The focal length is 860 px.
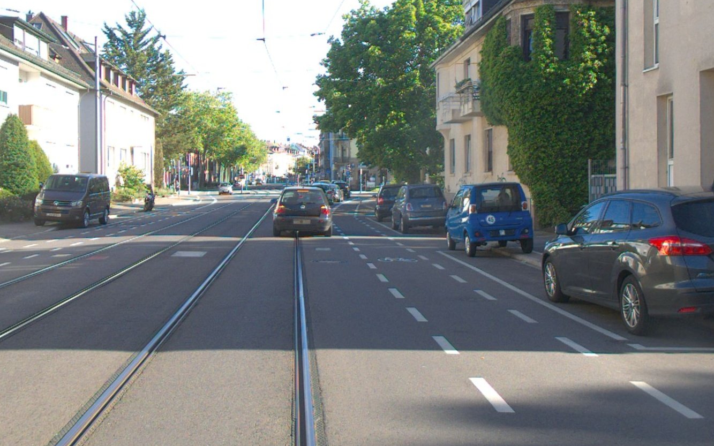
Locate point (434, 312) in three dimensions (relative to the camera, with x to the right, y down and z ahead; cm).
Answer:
(92, 103, 1056)

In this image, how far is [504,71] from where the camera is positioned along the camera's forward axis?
26.6 metres

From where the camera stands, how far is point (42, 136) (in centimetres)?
4432

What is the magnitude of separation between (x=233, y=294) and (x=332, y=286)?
1.72m

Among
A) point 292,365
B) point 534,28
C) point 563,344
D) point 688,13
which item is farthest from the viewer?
point 534,28

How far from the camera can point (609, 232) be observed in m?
9.98

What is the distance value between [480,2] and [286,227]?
16841mm

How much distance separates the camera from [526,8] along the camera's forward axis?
87.2 feet

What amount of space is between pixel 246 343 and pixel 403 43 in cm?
3696

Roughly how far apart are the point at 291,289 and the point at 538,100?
15.5 meters

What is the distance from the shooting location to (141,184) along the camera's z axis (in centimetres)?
6410

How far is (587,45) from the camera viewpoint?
26048mm

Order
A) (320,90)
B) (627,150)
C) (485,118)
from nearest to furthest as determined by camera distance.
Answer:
1. (627,150)
2. (485,118)
3. (320,90)

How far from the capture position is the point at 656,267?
8.96 metres

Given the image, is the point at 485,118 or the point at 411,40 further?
the point at 411,40

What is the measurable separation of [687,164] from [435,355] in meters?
9.84

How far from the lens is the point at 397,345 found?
828cm

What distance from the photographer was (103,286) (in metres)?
13.0

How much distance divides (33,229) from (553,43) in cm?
1903

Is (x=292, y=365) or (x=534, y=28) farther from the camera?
(x=534, y=28)

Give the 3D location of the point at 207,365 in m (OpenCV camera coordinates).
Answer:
(-1.27, 1.15, 7.31)

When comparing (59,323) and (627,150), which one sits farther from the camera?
(627,150)

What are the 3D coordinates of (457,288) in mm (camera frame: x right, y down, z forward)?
(1509, 937, 13135)
